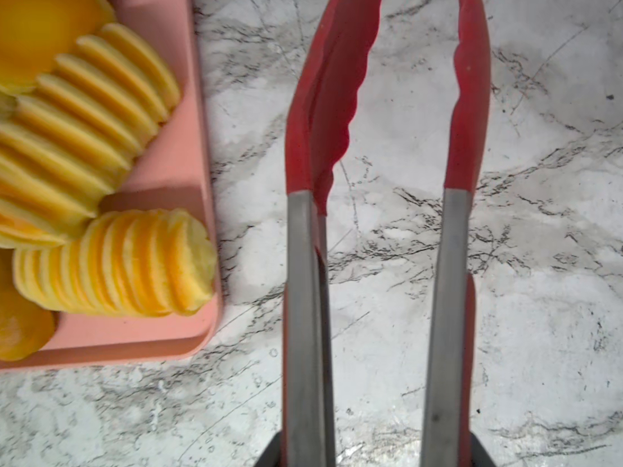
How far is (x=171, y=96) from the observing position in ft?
0.929

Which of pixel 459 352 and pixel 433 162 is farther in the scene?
pixel 433 162

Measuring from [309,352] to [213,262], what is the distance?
7.49 inches

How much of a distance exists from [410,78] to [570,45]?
0.101 metres

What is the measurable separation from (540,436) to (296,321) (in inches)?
8.84

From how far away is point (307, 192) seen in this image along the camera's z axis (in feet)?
0.310

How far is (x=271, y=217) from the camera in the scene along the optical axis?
0.911 feet

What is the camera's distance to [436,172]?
24.0cm

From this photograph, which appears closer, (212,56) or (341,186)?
(341,186)

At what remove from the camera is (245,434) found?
0.935 feet

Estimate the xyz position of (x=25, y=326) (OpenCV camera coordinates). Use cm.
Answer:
(-19.6, 6.2, 30.4)

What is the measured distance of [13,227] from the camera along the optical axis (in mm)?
243

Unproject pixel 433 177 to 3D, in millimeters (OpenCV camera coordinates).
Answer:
(81, -35, 241)

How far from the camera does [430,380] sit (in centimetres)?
7.4

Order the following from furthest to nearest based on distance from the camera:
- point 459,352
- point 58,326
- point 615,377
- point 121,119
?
point 58,326, point 121,119, point 615,377, point 459,352

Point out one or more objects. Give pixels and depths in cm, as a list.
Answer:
- pink tray (145,345): 30.3 cm

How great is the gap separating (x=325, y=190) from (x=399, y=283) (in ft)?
0.537

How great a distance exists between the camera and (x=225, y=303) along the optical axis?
0.289 meters
